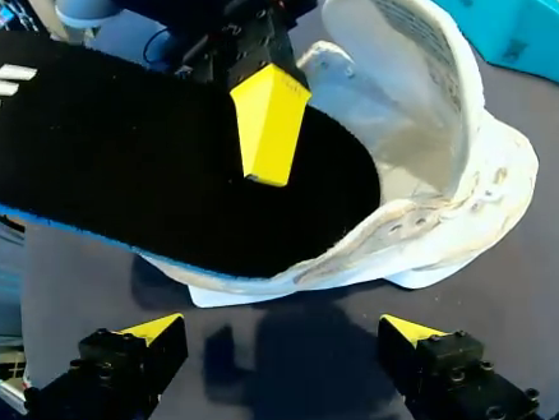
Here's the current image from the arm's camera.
**Estimate, in the real 3D scene, the distance from pixel [126, 183] to the insole located at [111, 164]. Tell me briefly.**
The straight-line distance between pixel [126, 183] and the insole located at [111, 164] is 0.3 in.

**Could you estimate how far the insole located at [111, 164] is from the camera? Tell me briefly.**
Relative to the camera, the insole located at [111, 164] sits at a depth of 2.4 in.

**Report the depth value at pixel [435, 248]. Tell me briefly.**
Relative to the camera, pixel [435, 248] sits at a depth of 5.1 in.

